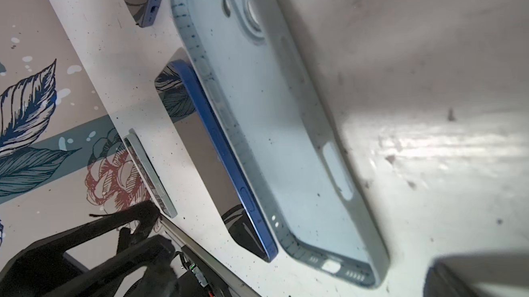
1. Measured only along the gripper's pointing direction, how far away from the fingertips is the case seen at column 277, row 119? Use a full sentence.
The gripper's remaining advance to be level with the case seen at column 277, row 119 is 5 centimeters.
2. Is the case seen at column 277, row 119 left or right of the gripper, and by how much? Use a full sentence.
The left/right displacement of the case seen at column 277, row 119 relative to the tool tip is 1 centimeter to the left.
